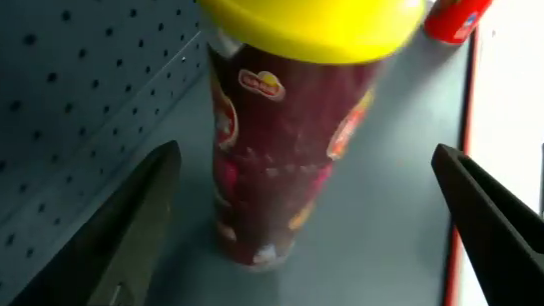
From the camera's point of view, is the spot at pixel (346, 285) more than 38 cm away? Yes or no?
no
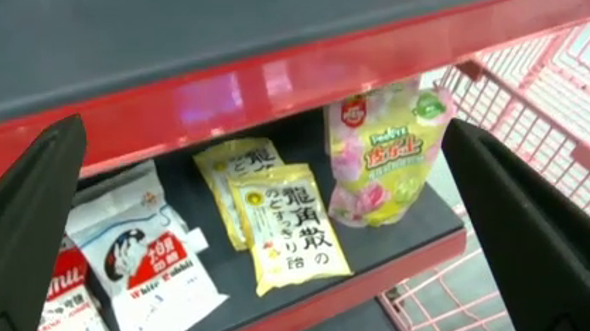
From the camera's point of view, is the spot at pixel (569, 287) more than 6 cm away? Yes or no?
yes
